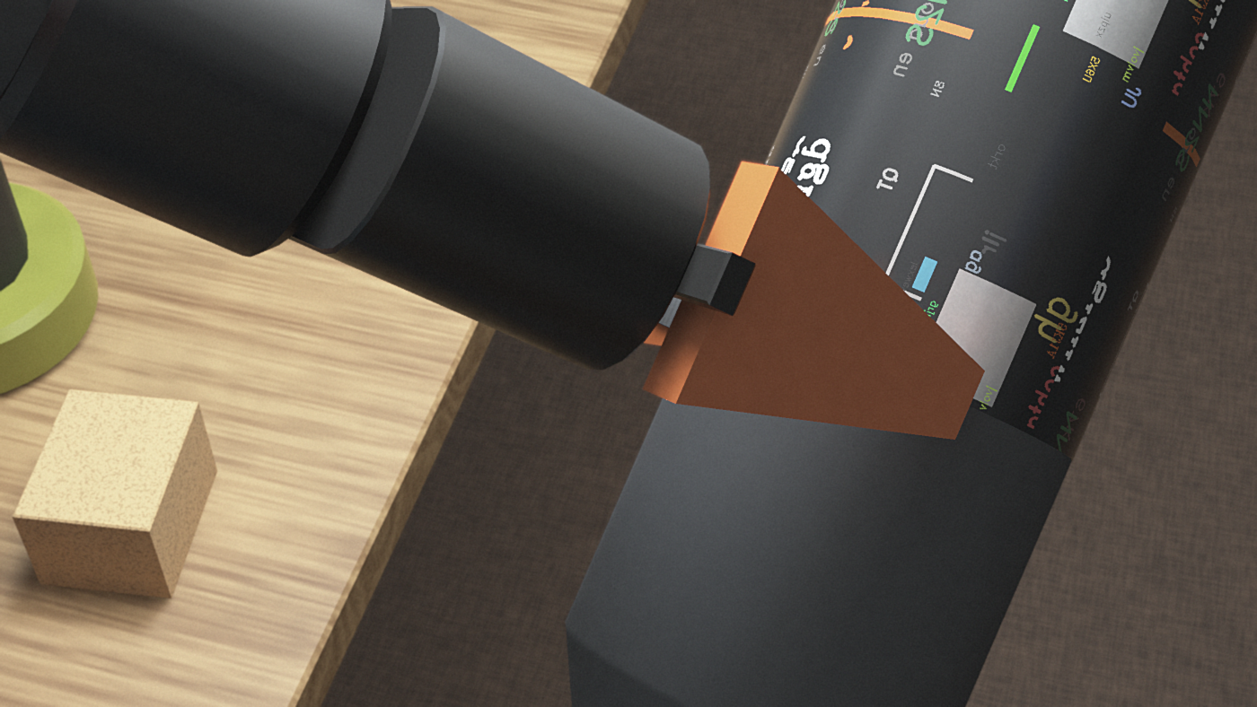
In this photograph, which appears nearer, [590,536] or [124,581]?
[124,581]

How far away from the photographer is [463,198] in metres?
0.302

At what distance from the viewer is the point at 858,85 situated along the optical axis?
0.380 meters

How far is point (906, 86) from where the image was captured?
37.2cm

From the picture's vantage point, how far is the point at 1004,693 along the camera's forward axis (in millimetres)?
1584

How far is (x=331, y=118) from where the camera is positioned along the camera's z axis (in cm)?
31.5

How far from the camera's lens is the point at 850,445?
1.194 feet

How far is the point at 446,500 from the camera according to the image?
1.727m

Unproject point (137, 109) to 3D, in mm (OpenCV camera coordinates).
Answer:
(-82, -41, 304)

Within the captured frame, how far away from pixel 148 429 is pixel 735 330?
0.428m

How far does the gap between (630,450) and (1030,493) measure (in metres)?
1.392

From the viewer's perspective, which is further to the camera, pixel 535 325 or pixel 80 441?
pixel 80 441

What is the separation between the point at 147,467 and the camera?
0.686 m

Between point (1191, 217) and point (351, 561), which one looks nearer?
point (351, 561)

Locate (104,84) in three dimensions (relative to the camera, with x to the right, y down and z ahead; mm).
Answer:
(-86, -44, 301)

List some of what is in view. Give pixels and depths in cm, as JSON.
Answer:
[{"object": "box", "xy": [117, 493], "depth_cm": 67.8}]

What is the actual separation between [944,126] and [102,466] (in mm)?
422

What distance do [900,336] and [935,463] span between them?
35 millimetres
